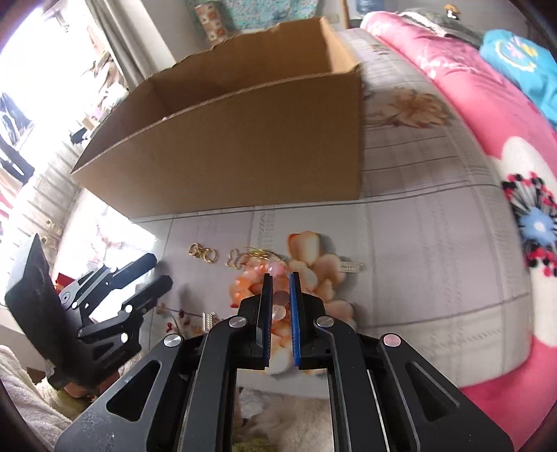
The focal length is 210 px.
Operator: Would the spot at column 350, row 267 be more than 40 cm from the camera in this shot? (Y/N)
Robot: N
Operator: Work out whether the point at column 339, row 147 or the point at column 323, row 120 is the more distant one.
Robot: the point at column 339, row 147
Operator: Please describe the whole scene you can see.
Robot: An open brown cardboard box sits on a greyish surface with a floral pattern, and some small gold-coloured and orange-and-pink items lie in front of it. Brightly patterned pink and blue fabric runs along the right side. Black gripper parts reach in from the bottom, and another black device is at the left.
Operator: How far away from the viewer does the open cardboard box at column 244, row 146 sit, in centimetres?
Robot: 16 cm
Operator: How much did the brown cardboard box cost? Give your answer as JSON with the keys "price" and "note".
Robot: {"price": null, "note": "The cost of the box can't be told from a photo."}
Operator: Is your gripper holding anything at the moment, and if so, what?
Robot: I can't tell for certain, but the black jaws look closed with nothing clearly held between them.
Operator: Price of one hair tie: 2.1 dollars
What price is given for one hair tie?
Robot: The price given for one hair tie is 2.1 dollars.
